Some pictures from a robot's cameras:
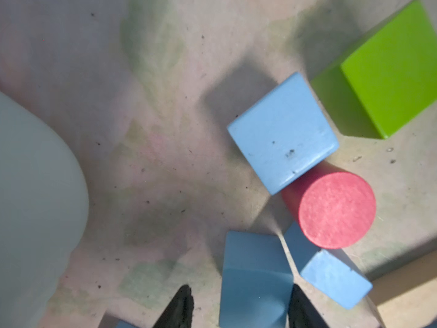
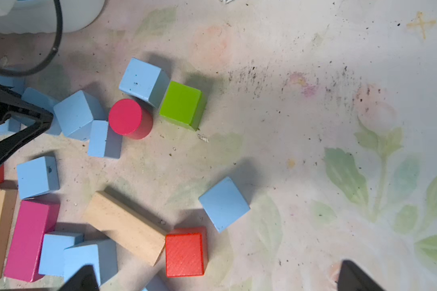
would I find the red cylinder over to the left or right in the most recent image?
left
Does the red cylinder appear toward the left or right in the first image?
right
